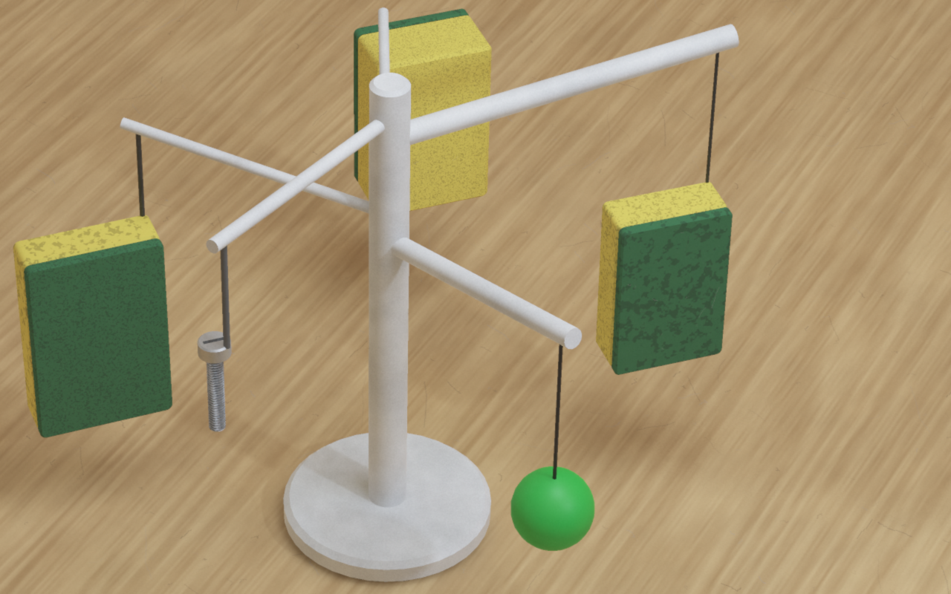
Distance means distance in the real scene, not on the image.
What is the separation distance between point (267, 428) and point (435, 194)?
0.508ft

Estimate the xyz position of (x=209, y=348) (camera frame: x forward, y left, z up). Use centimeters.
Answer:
(143.7, 11.9, -2.3)

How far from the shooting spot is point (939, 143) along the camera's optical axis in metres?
1.919

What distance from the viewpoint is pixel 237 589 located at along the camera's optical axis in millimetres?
1598

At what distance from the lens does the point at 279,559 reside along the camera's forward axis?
161.6 cm

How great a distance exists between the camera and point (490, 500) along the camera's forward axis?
163.8 cm

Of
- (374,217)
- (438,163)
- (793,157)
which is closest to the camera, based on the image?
(374,217)

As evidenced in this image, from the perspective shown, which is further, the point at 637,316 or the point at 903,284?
the point at 903,284

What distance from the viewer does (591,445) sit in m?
1.691

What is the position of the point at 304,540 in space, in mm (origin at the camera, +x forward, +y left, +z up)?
(1610, 86, -123)

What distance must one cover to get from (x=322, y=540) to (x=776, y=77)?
51.7cm

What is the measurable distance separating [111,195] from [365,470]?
299mm

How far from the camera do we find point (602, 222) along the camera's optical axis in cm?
157.7

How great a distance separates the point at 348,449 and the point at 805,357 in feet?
0.878

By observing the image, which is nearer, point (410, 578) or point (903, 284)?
point (410, 578)

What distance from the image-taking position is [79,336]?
156.7 centimetres

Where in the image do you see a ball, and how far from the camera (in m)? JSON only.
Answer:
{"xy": [552, 508], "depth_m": 1.489}

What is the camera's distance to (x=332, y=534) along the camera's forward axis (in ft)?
5.284
